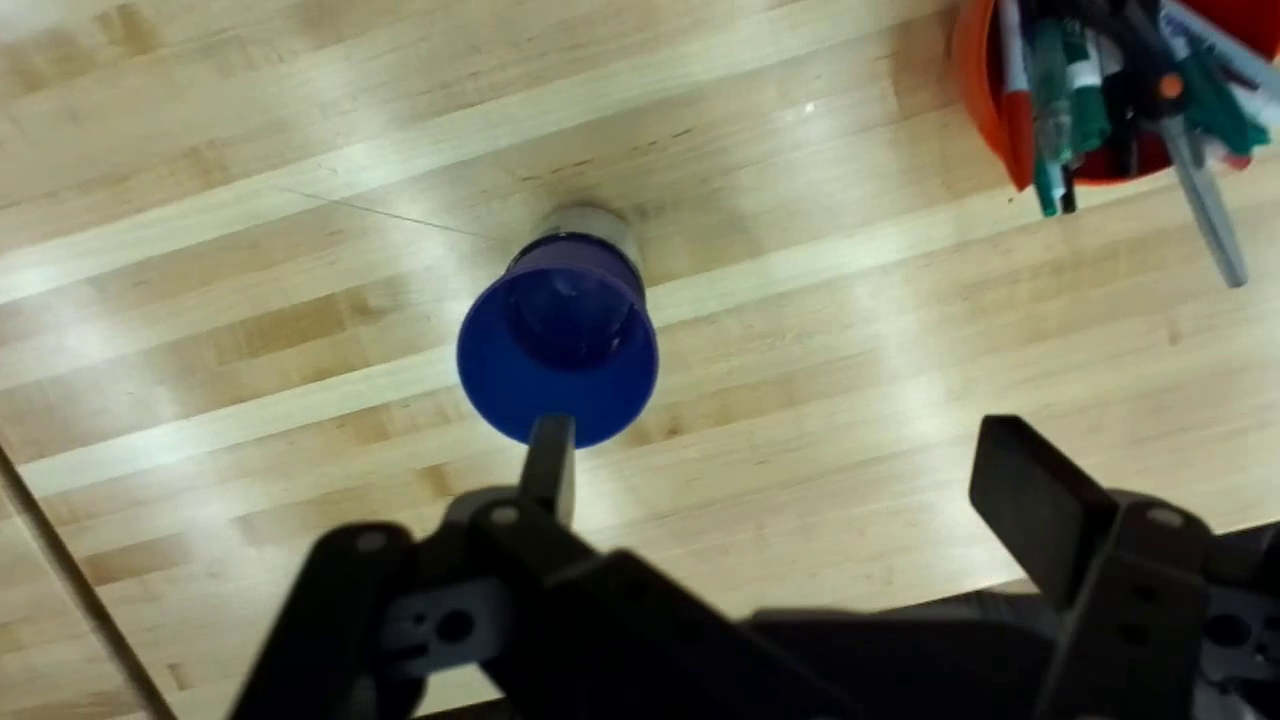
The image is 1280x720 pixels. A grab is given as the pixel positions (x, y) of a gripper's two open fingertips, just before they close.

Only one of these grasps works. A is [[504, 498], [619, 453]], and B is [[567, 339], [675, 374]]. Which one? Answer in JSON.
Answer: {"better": "B", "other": "misses"}

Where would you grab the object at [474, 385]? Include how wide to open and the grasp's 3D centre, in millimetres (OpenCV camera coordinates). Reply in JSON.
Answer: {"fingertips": [[442, 286], [544, 433]], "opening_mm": 84, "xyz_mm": [-68, 1, 341]}

